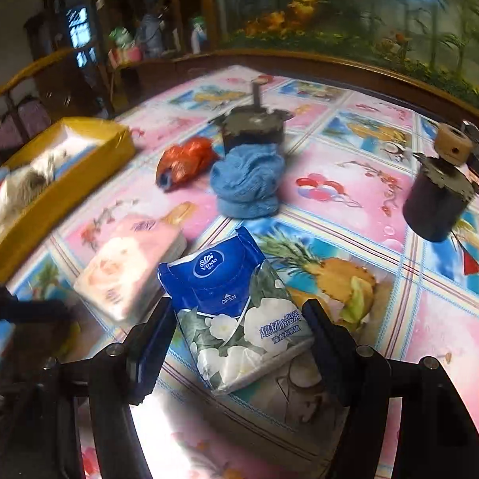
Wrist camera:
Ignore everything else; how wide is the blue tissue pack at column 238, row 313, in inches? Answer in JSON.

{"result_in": 2.1}

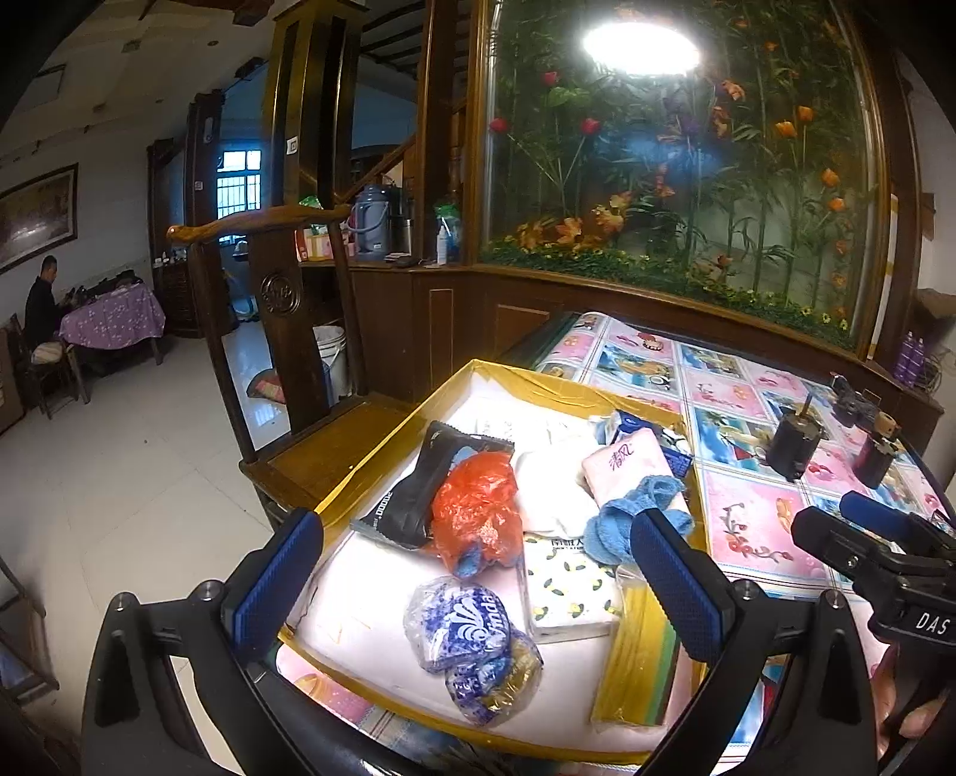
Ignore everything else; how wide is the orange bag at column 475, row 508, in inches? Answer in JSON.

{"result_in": 1.8}

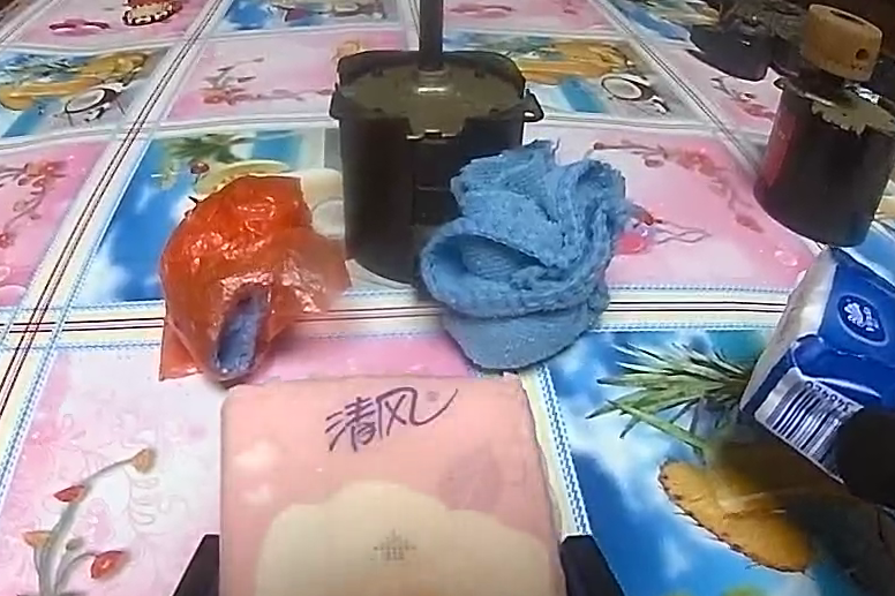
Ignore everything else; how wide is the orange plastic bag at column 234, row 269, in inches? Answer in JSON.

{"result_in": 2.5}

